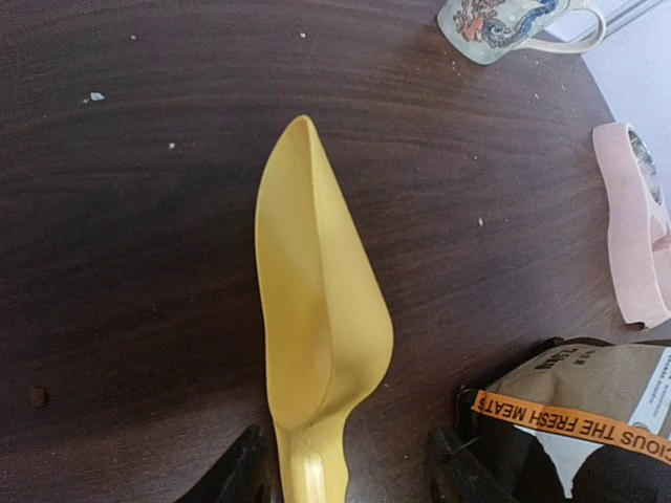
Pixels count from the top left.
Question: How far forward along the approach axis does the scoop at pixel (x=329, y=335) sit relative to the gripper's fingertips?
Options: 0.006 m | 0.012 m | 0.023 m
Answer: 0.023 m

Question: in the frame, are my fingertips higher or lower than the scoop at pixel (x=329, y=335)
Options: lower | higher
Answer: lower

